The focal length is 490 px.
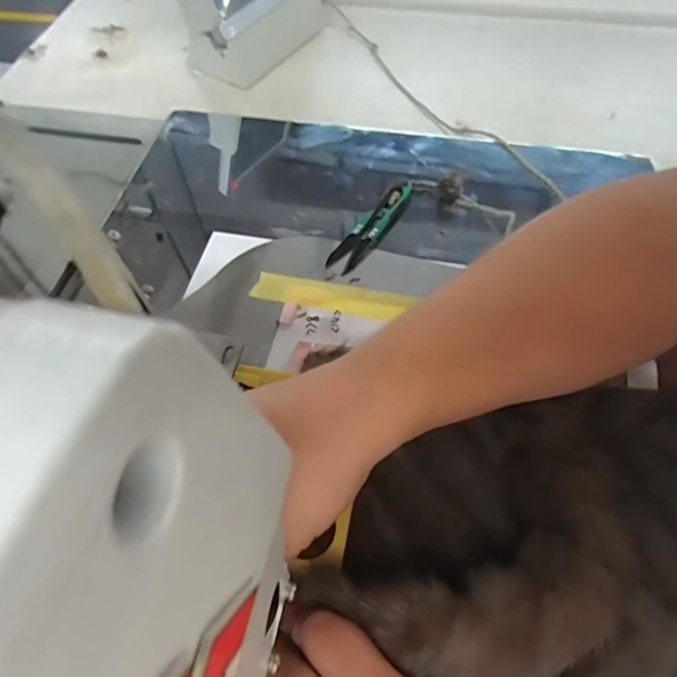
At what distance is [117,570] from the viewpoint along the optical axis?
0.188 ft

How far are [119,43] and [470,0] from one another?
1.424 feet

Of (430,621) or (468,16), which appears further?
(468,16)

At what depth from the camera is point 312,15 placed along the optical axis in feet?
1.937

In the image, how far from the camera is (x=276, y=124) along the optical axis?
0.487 metres

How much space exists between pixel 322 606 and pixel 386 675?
0.044 m

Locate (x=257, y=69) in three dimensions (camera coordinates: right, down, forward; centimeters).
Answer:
(-9.1, -30.1, 55.1)

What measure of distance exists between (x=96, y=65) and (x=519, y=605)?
2.232ft

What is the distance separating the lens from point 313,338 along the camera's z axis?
0.353 m

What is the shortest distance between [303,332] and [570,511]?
203 mm

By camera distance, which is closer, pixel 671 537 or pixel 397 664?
pixel 397 664

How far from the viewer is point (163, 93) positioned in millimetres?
545

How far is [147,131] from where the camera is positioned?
1.661ft

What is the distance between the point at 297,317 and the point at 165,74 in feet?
1.296

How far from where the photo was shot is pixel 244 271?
39.1 centimetres

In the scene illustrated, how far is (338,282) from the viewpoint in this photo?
378 millimetres

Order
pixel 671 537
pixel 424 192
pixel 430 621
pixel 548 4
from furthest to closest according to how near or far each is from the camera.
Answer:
pixel 548 4 > pixel 424 192 > pixel 671 537 > pixel 430 621

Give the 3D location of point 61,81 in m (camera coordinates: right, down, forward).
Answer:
(-0.321, -0.298, 0.570)

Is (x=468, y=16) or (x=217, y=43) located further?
(x=468, y=16)

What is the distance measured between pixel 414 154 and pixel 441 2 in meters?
0.296

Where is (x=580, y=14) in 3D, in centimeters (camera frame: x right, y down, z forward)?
(28.0, -37.7, 57.1)

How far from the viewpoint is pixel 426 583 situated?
224 millimetres

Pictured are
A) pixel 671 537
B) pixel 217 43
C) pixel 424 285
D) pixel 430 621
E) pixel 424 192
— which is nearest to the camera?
pixel 430 621
